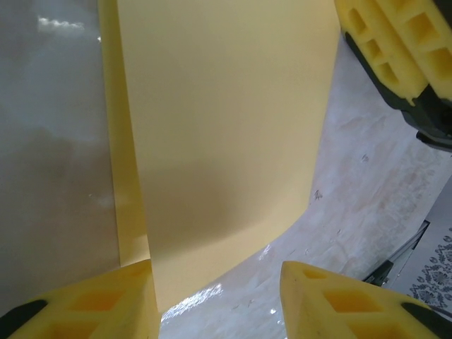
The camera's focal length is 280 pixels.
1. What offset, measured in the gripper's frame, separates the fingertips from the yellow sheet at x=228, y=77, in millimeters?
1 right, 60 up, 25 forward
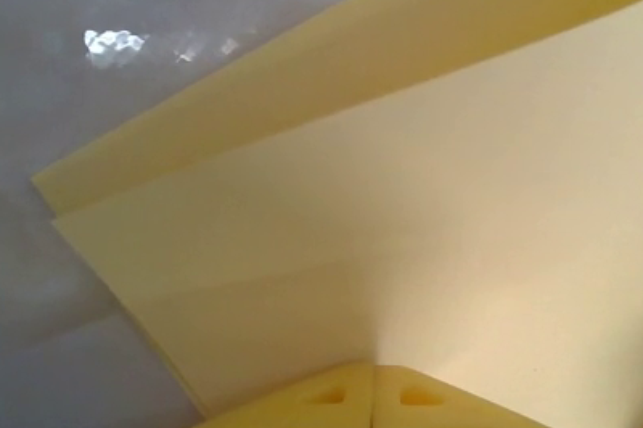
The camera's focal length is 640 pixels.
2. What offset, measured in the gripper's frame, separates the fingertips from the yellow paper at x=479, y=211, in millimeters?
15 right, 26 up, 9 forward
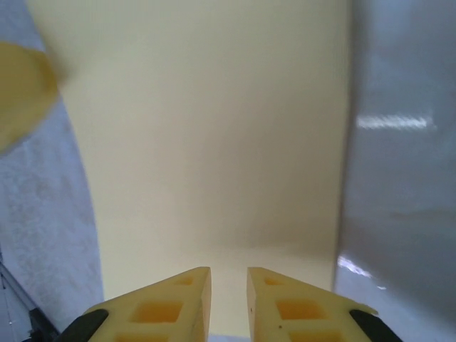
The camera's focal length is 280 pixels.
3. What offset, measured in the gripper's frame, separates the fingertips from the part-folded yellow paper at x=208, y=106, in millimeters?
10 left, 44 up, 63 forward
